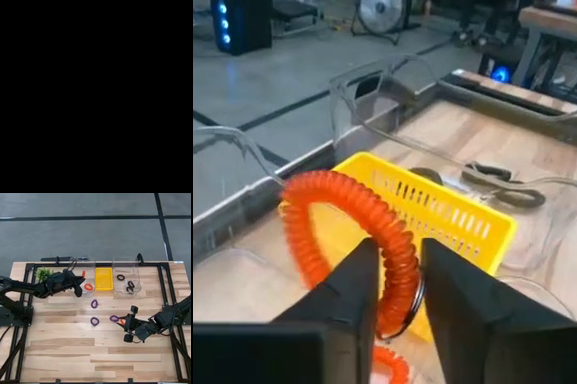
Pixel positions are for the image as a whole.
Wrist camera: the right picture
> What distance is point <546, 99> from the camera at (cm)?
69.7cm
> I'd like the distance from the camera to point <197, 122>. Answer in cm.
199.1cm
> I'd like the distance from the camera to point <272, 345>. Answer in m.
0.035m
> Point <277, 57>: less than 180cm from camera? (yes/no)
No
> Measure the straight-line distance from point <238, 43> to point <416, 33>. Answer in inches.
84.4in
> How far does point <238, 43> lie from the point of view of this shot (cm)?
313.1cm
